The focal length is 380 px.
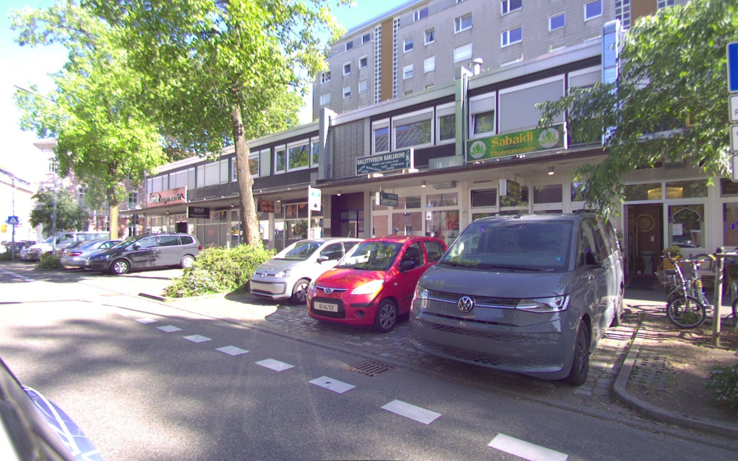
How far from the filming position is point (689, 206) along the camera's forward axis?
10229 millimetres

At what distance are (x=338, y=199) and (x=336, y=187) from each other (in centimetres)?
352

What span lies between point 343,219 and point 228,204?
26.2 feet

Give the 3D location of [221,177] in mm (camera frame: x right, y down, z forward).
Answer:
(-9529, -3383, 25787)

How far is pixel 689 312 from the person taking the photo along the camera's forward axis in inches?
252

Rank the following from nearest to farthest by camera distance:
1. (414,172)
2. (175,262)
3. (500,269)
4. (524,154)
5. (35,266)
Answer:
(500,269) → (524,154) → (414,172) → (175,262) → (35,266)

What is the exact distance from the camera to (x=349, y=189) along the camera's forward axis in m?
16.7

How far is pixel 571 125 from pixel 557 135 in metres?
4.93

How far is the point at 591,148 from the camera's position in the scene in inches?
387

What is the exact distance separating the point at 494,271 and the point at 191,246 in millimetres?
17453

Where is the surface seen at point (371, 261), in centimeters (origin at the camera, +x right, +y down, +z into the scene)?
(16, 67, 811)

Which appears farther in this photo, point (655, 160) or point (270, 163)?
point (270, 163)

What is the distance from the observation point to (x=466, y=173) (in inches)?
498

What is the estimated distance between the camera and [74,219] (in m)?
29.0

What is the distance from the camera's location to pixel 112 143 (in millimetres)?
18350

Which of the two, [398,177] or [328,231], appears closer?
[398,177]

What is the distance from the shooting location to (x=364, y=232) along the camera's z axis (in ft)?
57.3

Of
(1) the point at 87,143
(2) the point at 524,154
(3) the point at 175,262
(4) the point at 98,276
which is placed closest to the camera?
(2) the point at 524,154

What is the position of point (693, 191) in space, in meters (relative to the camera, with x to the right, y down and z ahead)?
(9.92, -1.10, 11.51)

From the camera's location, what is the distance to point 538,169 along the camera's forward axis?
39.5 ft

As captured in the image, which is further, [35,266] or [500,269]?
[35,266]

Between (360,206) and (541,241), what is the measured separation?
1169cm

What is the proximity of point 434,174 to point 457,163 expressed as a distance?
1.73 m
